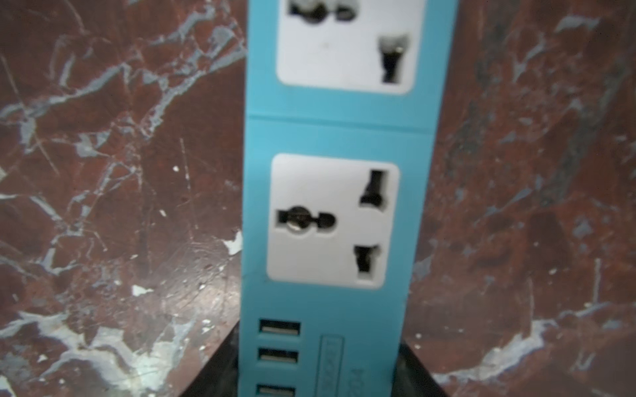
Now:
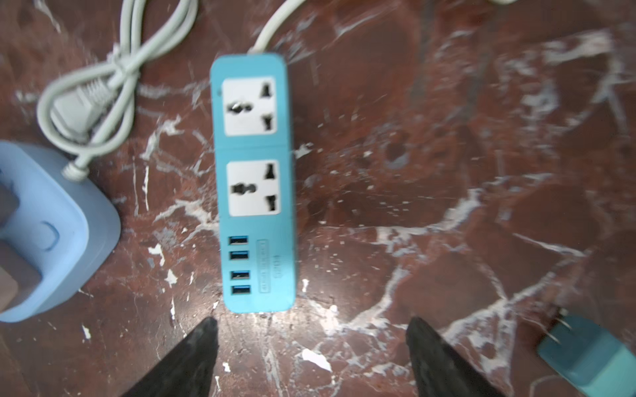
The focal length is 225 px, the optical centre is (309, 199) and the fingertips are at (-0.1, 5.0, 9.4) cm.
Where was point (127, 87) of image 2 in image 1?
out of view
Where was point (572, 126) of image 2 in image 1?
out of view
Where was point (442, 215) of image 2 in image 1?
[479, 358]
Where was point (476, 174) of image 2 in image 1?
[549, 298]
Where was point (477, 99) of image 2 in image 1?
[581, 163]
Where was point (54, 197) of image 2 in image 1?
out of view
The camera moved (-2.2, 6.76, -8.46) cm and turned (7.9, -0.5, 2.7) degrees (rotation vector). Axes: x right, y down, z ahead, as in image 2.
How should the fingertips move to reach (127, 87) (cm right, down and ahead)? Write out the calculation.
Match in image 1: out of view, so can't triangulate
Depth ≈ 16.7 cm
Right of the camera ≈ -13.5 cm
Down from the camera ≈ -7.9 cm
Offset = (right, down, depth) − fingertips = (-13.5, -7.9, 16.7) − (-0.1, 5.0, 9.4) = (-13.4, -12.9, 7.3) cm
Would closing now pinch that exact spot? no
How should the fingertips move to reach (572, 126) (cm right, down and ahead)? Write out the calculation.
Match in image 1: out of view, so can't triangulate
Depth ≈ 17.5 cm
Right of the camera ≈ 20.6 cm
Down from the camera ≈ -5.3 cm
Offset = (right, down, depth) − fingertips = (20.6, -5.3, 17.5) − (-0.1, 5.0, 9.4) = (20.7, -10.3, 8.1) cm
Would closing now pinch that exact spot? no
